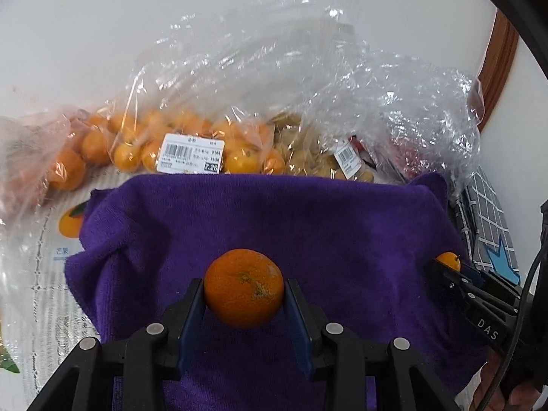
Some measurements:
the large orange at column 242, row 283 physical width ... 38 mm
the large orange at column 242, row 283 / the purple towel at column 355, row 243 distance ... 134 mm
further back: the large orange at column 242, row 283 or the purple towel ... the purple towel
